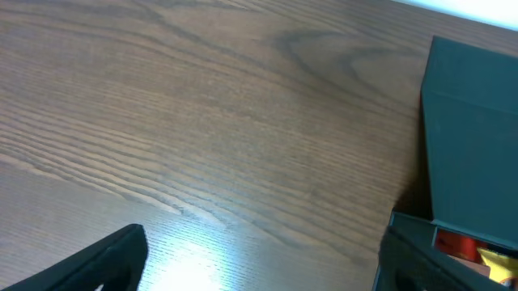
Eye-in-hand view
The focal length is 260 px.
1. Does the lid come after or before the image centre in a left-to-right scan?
after
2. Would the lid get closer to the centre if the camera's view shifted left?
no
